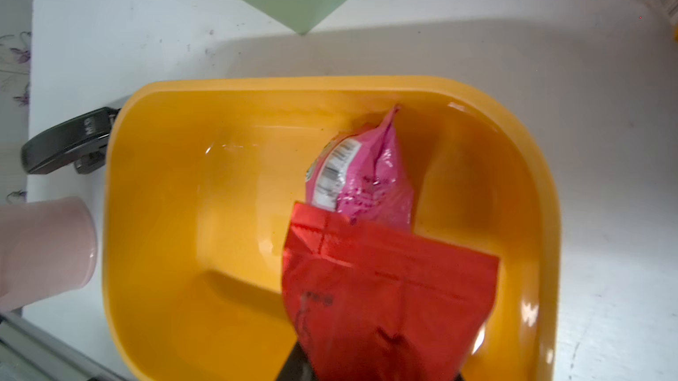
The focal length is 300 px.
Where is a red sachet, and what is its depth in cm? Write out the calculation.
Location: (376, 321)
Edges: (284, 302), (470, 351)
Apparent size = √((470 - 284)² + (351 - 302)²) = 192 px
True size ≈ 4.2 cm
Depth = focal length · true size / apparent size = 300 · 4.2 / 192 = 6.6 cm
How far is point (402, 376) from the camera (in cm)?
6.1
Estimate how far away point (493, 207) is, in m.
0.16
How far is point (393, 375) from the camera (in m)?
0.06
